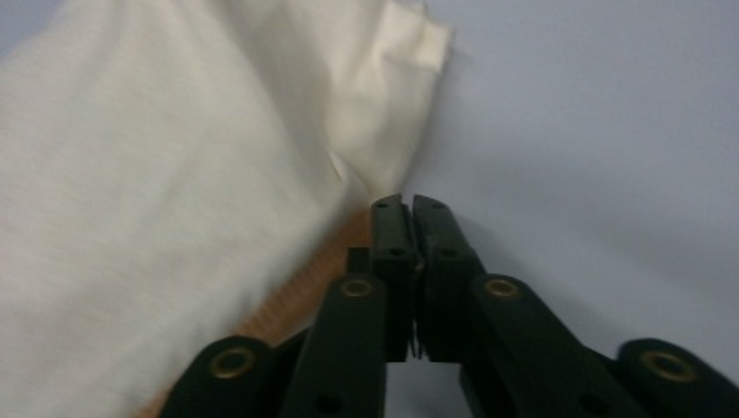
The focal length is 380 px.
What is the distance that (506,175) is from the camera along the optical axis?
4.67 inches

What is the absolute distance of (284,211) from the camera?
117mm

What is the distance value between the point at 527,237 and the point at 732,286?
0.05 meters

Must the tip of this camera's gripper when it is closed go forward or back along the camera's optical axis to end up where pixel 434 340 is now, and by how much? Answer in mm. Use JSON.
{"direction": "back", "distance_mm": 35}

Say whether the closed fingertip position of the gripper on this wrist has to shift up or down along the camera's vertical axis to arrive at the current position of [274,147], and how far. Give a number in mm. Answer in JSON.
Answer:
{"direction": "up", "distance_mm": 27}

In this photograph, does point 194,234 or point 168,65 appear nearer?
point 194,234

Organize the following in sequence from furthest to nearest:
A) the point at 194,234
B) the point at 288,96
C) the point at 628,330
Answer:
the point at 288,96
the point at 194,234
the point at 628,330

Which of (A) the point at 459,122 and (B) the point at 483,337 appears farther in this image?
(A) the point at 459,122

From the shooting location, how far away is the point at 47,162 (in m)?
0.14

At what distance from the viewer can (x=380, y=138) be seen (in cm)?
12.3

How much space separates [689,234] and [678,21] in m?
0.09

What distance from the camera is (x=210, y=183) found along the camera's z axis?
126 millimetres

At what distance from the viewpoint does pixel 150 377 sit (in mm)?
99

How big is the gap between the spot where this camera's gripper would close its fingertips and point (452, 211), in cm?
1.7

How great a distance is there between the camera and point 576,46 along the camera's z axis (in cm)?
13.8

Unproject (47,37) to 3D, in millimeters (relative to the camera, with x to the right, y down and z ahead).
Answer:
(-143, -76, 167)

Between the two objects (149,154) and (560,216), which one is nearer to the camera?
(560,216)

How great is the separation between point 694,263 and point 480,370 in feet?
0.26

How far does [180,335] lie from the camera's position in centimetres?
10.3

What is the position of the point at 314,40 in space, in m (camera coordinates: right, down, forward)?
(-0.022, -0.068, 0.154)

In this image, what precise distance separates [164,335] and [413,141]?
9.1 cm

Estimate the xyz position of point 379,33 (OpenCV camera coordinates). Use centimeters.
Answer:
(0.4, -7.0, 15.1)

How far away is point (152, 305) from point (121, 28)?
133 millimetres

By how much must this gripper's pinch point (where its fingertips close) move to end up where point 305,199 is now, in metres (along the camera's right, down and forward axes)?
(-0.028, -0.009, 0.005)

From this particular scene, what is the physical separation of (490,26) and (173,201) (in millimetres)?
131

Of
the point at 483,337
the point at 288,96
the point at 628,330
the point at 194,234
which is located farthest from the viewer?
the point at 288,96

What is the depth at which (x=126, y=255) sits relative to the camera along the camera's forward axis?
117mm
